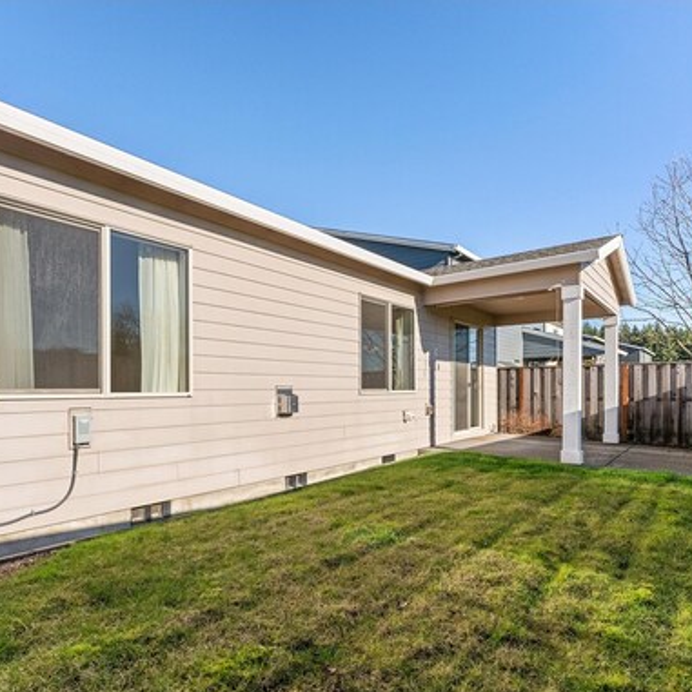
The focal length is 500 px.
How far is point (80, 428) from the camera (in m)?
3.764
